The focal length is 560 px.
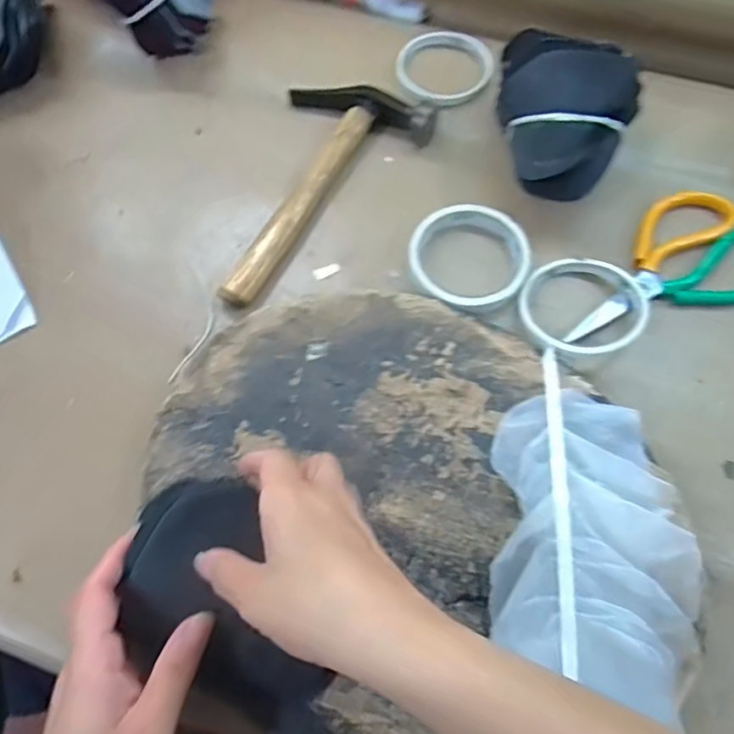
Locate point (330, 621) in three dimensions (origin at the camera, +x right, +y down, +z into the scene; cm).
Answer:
(-1.5, 10.4, 22.8)

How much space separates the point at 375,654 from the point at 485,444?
0.578 feet

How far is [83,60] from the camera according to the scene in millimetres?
543

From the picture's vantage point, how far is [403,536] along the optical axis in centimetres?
34.8

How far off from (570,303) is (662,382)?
86 millimetres

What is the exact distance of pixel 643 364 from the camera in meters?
0.411

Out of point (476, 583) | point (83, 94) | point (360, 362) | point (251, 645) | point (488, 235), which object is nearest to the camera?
point (251, 645)

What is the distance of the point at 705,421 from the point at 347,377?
0.821 ft

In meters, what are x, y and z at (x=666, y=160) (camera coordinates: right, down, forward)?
(0.249, -0.171, 0.466)

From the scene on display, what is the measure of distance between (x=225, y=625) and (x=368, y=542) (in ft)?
0.320

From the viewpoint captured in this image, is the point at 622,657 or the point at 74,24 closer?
the point at 622,657

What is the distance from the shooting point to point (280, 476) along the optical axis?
284 millimetres

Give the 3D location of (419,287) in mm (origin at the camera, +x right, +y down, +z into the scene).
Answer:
(39, -59, 420)

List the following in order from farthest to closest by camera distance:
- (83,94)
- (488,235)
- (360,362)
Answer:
1. (83,94)
2. (488,235)
3. (360,362)

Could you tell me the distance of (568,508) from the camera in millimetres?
337

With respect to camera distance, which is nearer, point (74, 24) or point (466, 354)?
point (466, 354)

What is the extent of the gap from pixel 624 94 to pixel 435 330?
0.741 ft

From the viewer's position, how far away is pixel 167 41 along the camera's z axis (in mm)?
497

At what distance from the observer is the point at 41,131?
1.651ft

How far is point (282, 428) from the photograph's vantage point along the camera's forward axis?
0.379m

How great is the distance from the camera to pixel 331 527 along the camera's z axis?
0.256 m

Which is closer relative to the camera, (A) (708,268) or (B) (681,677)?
(B) (681,677)

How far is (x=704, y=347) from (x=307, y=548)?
1.068 feet
